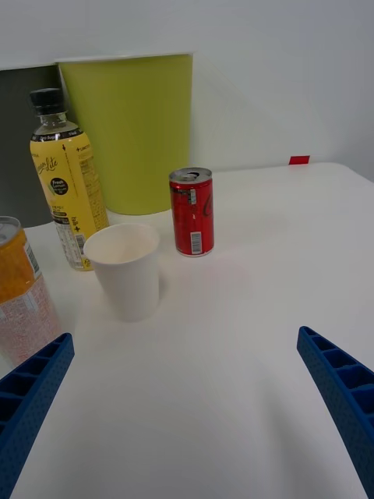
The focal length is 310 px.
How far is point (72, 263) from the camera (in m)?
0.388
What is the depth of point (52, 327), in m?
0.256
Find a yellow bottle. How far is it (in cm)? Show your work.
Position in the image: (68, 196)
Edge pixels: (42, 187), (95, 169)
Span in pixels = √((95 - 42)² + (187 - 169)²) = 56 px
Real span ≈ 6.1 cm
Distance = focal length · real span / span in pixels = 310 · 6.1 / 56 = 33.8 cm
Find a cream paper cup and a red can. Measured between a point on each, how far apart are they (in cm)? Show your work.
Cream paper cup: pixel (124, 270), depth ≈ 26.7 cm
Red can: pixel (192, 210), depth ≈ 36.0 cm
Difference in the image plane ≈ 8.8 cm
Depth difference = 36.0 - 26.7 = 9.3 cm
Distance = √(difference in the image plane² + depth difference²) = √(8.8² + 9.3²) = 12.8 cm
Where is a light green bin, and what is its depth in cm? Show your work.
Position in the image: (133, 129)
Edge pixels: (125, 59), (135, 214)
Span in pixels = √((135 - 125)² + (214 - 59)²) = 155 px
Real span ≈ 22.4 cm
Distance = focal length · real span / span in pixels = 310 · 22.4 / 155 = 44.8 cm
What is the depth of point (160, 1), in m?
0.492
